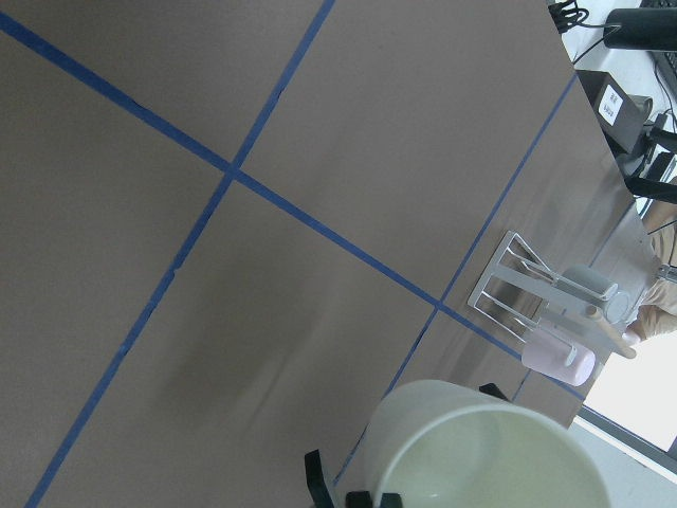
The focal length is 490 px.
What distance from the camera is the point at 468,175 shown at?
651 millimetres

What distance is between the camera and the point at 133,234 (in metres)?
0.406

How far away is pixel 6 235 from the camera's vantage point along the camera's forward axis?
13.79 inches

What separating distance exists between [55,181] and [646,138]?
1173mm

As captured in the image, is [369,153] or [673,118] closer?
[369,153]

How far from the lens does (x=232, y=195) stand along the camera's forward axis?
17.68 inches

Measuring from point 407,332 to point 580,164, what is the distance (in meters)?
0.426

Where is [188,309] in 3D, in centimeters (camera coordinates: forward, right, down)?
(46.2, -14.1, 5.0)

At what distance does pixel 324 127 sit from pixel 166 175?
0.162 metres

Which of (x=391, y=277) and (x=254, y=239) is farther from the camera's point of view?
(x=391, y=277)

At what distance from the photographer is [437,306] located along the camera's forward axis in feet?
2.341

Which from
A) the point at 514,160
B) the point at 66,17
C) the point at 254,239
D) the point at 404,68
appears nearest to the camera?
the point at 66,17

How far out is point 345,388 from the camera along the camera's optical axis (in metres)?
0.647

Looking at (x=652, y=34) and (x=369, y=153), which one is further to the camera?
(x=652, y=34)

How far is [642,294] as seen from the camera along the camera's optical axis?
1267 mm

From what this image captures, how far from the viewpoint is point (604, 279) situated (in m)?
0.707

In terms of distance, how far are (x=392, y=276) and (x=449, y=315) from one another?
16.0cm

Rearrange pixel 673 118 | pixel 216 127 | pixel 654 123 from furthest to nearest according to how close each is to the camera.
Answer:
pixel 673 118
pixel 654 123
pixel 216 127

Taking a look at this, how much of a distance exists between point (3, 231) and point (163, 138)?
0.435ft

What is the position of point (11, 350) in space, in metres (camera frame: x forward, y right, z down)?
(0.378, -0.253, 0.072)

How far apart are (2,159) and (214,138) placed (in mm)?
154

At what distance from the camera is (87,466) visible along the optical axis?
1.482 feet

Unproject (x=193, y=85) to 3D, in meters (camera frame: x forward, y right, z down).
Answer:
(0.394, -0.117, -0.138)
